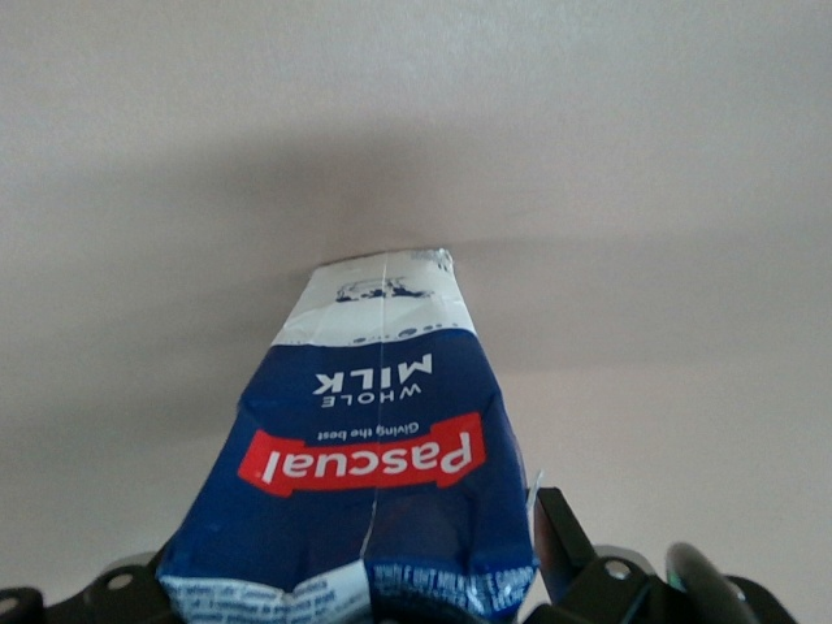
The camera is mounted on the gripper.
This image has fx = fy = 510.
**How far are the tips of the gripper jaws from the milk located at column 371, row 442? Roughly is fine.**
My estimate: 51 millimetres.

